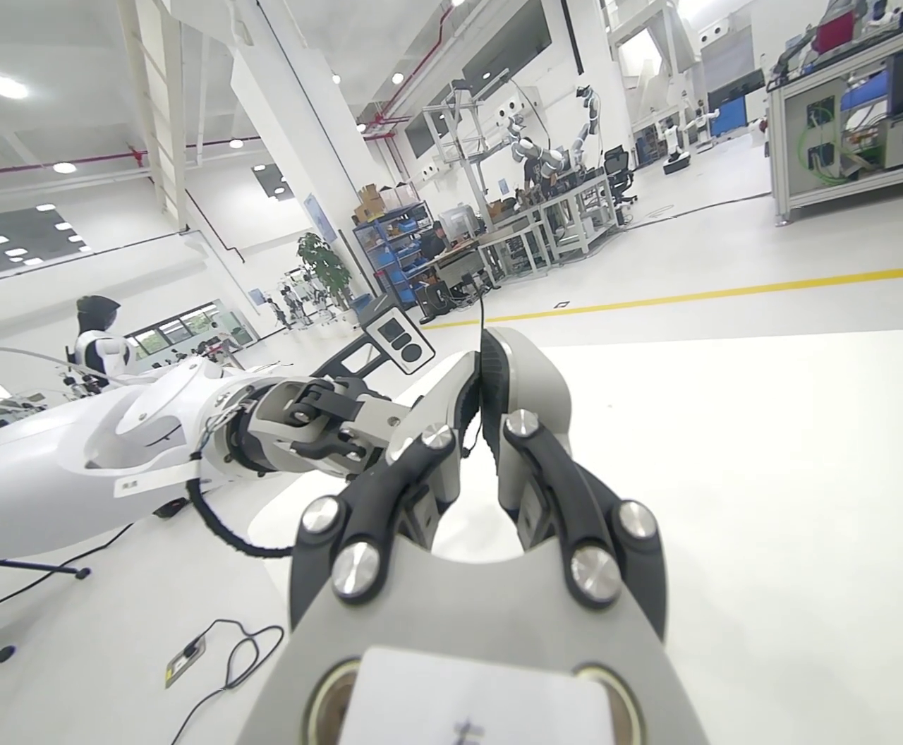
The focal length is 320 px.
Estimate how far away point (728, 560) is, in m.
0.245
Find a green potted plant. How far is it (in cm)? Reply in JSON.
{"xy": [314, 252], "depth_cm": 566.2}
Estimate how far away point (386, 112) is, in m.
6.633
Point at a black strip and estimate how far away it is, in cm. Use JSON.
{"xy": [566, 22], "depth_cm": 537.1}
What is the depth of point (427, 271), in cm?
486.5
